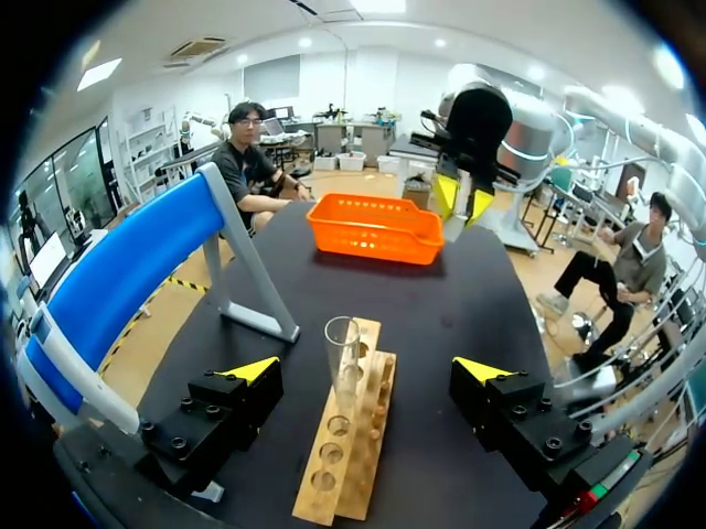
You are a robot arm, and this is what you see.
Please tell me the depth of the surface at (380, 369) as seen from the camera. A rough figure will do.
31 centimetres.

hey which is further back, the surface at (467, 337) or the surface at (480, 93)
The surface at (467, 337).

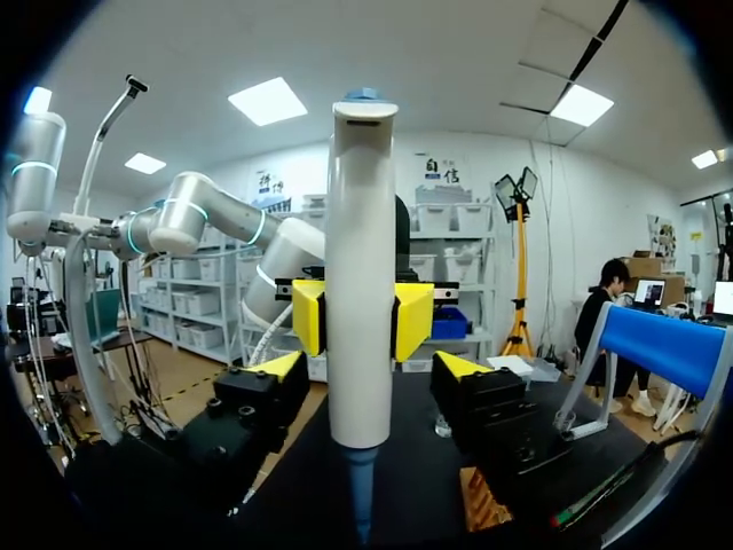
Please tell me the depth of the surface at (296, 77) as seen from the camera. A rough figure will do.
148 centimetres.

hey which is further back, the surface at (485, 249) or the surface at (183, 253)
The surface at (485, 249).

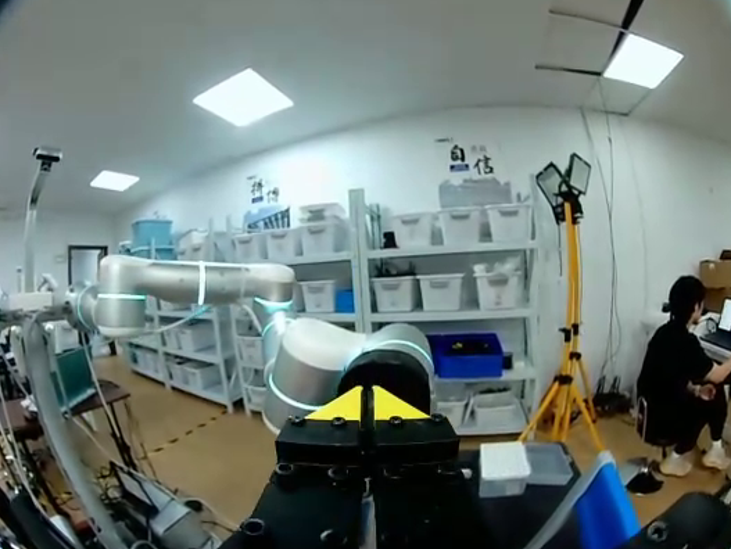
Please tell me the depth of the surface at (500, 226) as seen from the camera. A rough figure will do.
167 centimetres.

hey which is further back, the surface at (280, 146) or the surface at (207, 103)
The surface at (280, 146).

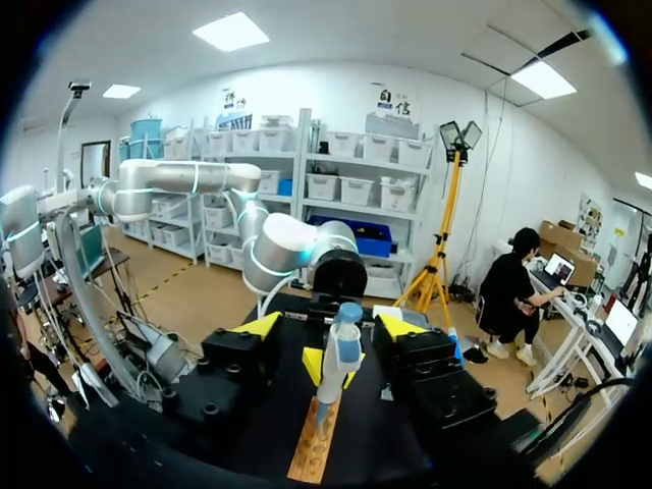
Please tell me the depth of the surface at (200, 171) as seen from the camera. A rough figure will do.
54 centimetres.

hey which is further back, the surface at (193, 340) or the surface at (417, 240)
The surface at (417, 240).

